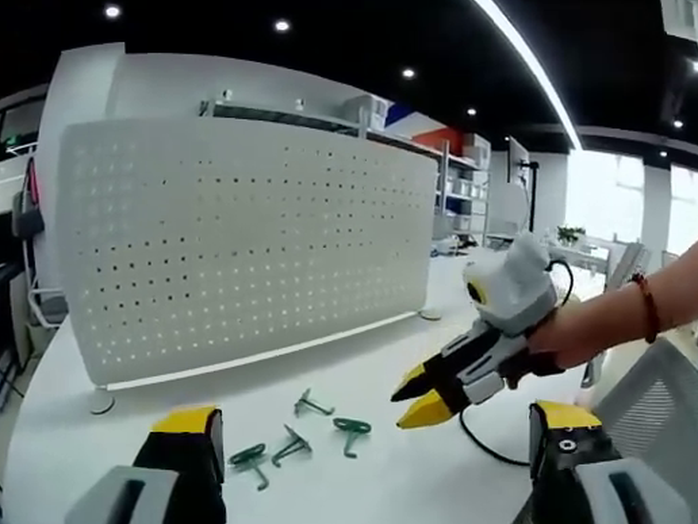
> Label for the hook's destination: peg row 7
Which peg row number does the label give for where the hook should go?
Peg row 7
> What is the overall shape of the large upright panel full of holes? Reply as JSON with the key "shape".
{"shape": "rectangle"}
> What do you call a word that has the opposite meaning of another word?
A word with the opposite meaning is called an antonym.
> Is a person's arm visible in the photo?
Yes, an arm reaches in from the right side.
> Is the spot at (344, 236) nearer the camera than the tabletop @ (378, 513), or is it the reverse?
The tabletop @ (378, 513)
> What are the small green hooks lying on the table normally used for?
Hanging things up
